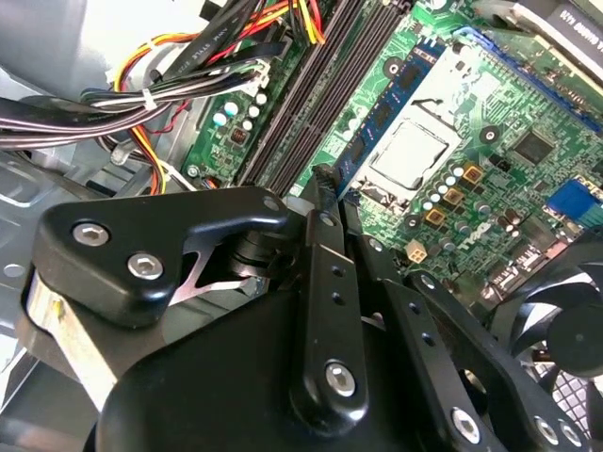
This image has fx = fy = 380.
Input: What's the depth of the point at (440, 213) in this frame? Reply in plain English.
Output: The point at (440, 213) has a depth from the camera of 249 mm.
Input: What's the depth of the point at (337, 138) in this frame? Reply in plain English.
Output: The point at (337, 138) has a depth from the camera of 232 mm.
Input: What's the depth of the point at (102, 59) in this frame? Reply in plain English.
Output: The point at (102, 59) has a depth from the camera of 228 mm.
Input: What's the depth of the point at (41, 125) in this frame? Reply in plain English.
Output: The point at (41, 125) has a depth from the camera of 143 mm.
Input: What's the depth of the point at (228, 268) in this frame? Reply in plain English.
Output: The point at (228, 268) has a depth from the camera of 109 mm.
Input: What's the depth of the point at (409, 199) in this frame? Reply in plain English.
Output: The point at (409, 199) has a depth from the camera of 246 mm.
